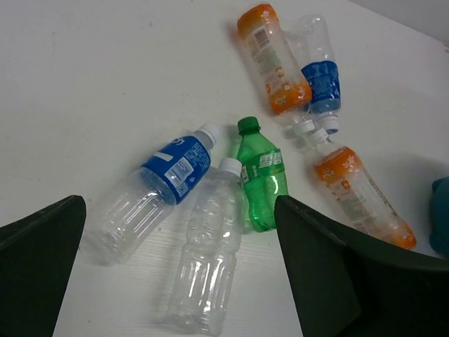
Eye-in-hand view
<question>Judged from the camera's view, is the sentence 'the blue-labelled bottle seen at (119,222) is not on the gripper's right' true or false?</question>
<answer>true</answer>
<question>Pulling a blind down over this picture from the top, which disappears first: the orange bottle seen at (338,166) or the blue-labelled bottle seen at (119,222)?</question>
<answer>the orange bottle</answer>
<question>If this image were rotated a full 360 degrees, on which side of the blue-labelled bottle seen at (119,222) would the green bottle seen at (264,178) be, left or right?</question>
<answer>right</answer>
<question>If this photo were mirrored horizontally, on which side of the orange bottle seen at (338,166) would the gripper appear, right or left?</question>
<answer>right</answer>
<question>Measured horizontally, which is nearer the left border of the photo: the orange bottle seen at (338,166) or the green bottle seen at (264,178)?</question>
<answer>the green bottle</answer>
